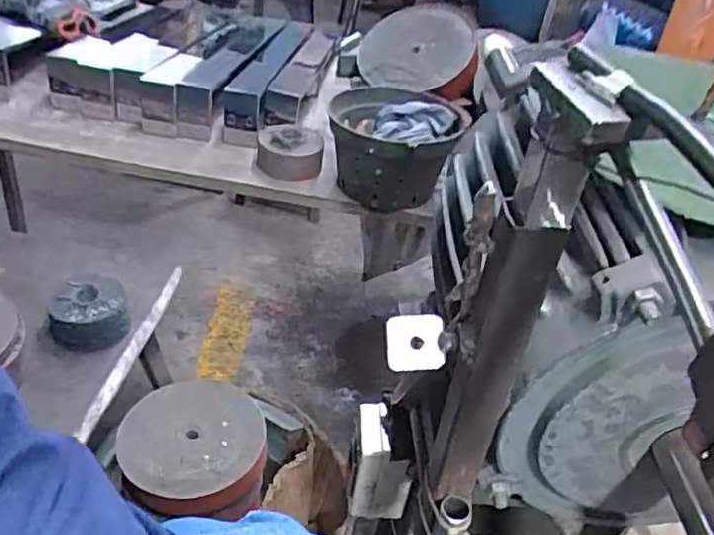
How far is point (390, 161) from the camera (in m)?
0.821
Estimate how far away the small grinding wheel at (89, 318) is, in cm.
81.4
